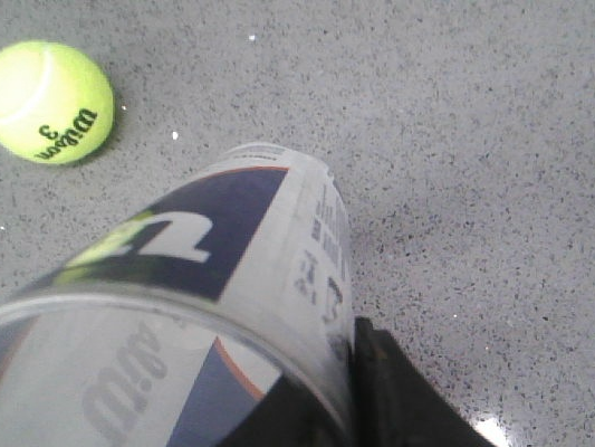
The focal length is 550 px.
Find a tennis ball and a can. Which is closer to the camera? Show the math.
Tennis ball: at (48, 95), depth ~ 28.8 cm
Can: at (127, 362), depth ~ 15.0 cm
Comparison: 15.0 < 28.8
Answer: can
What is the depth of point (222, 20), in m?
0.37
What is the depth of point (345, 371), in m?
0.11
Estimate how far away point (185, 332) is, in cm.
16.8
